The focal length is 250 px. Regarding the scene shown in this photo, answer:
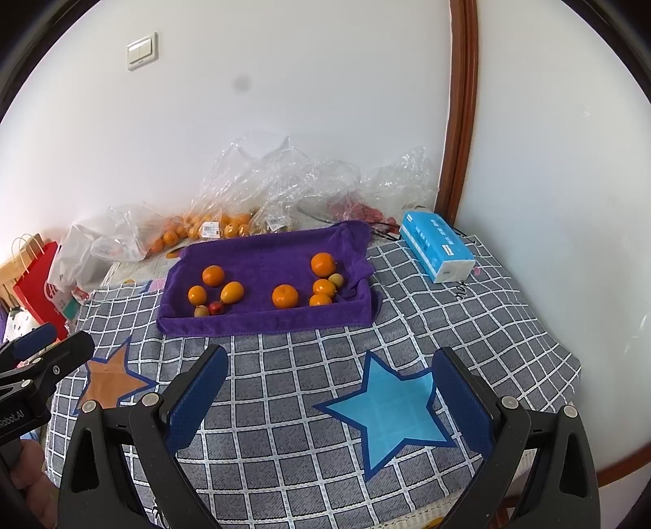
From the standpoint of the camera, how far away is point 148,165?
465mm

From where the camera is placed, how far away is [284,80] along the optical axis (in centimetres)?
42.2

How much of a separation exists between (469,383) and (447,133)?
2.296 ft

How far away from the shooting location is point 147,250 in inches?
17.77

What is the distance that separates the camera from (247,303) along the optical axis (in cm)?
39.0

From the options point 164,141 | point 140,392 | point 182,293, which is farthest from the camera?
point 164,141

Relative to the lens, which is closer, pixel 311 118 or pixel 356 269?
pixel 356 269

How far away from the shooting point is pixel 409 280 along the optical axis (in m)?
0.416

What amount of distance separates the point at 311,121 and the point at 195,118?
27.6 centimetres

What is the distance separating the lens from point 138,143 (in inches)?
16.52

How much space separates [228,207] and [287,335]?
33.9 centimetres

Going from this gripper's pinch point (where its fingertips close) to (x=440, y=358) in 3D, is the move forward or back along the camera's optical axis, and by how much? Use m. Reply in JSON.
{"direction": "back", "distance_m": 0.028}

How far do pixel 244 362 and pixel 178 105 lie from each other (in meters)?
0.569

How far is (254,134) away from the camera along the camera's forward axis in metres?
0.493

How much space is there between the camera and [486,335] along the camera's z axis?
0.331 m

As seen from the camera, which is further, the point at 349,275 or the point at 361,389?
the point at 349,275

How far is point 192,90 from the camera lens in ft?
1.257

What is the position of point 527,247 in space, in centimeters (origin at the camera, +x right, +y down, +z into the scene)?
(42.9, -6.6, 41.8)

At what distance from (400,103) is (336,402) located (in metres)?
0.640

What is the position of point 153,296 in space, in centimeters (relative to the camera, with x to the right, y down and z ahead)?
(-34.2, 3.7, 39.9)

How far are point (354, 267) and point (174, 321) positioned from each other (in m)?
0.299

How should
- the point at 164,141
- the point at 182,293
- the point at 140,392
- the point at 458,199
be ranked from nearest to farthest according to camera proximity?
the point at 140,392
the point at 182,293
the point at 164,141
the point at 458,199

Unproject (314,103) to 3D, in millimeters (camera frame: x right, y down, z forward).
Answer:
(-35, -397, 472)

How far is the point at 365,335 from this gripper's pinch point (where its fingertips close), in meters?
0.232

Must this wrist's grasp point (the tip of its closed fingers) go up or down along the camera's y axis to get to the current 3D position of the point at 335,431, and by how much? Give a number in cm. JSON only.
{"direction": "down", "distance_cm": 13.6}

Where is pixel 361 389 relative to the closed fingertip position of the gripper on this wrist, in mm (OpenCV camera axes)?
(37, 101, 156)

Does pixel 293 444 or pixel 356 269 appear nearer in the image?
pixel 293 444
